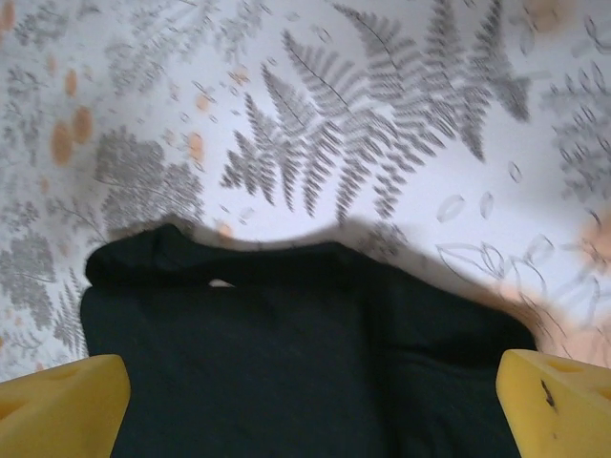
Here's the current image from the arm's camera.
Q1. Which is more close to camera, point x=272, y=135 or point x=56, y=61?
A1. point x=272, y=135

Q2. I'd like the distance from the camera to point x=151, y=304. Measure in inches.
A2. 8.9

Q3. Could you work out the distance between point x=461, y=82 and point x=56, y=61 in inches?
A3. 13.3

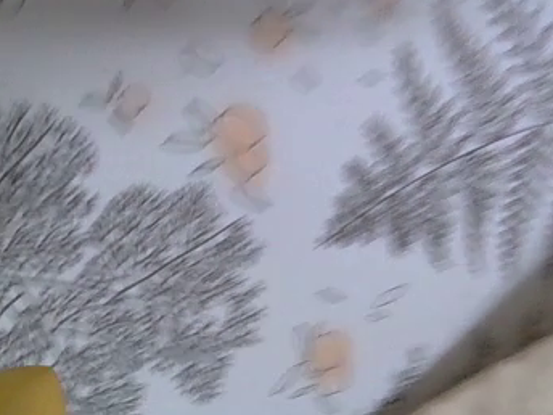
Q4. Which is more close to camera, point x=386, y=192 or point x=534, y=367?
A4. point x=386, y=192

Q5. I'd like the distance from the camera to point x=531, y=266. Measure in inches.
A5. 7.3

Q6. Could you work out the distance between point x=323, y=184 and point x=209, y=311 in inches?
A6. 1.6

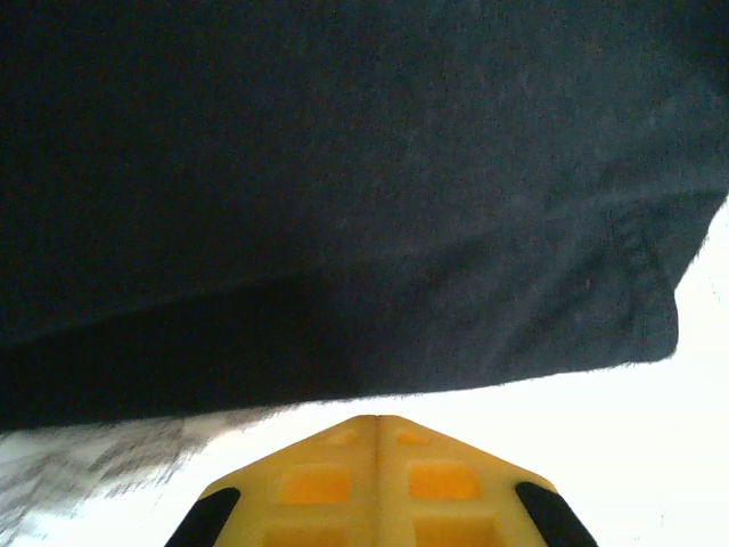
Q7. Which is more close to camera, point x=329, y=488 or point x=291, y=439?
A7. point x=329, y=488

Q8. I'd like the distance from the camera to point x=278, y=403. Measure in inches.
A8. 4.0

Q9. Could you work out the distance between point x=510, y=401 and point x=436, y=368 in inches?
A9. 1.3

